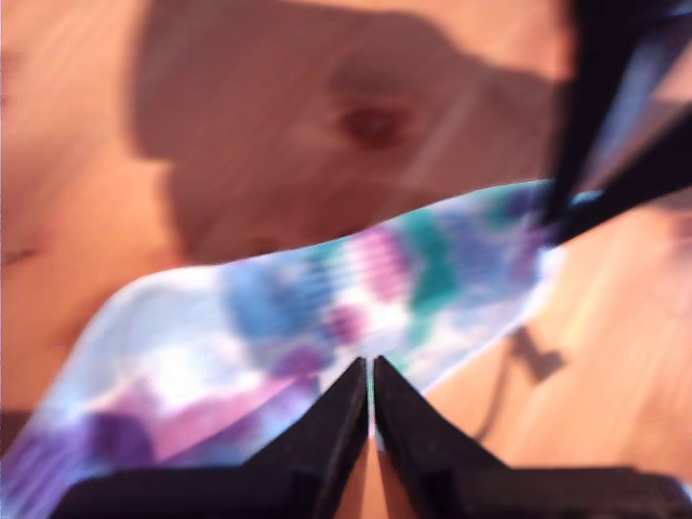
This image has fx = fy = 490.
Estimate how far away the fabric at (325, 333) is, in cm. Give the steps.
Physical size ≈ 19.8 cm
Edge pixels: (36, 412), (553, 271)
Size in the image = √((553 - 36)² + (412 - 271)²) = 536 px
Depth = focal length × physical size / size in the image = 490 × 19.8 / 536 = 18.1 cm
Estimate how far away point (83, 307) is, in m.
0.165
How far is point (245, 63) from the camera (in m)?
0.188
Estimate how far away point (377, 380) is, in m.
0.114
